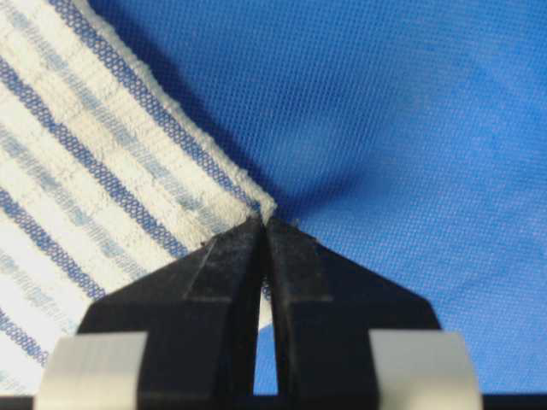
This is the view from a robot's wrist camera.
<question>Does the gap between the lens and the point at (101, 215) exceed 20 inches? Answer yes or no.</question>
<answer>no</answer>
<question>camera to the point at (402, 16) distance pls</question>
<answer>0.159 meters</answer>
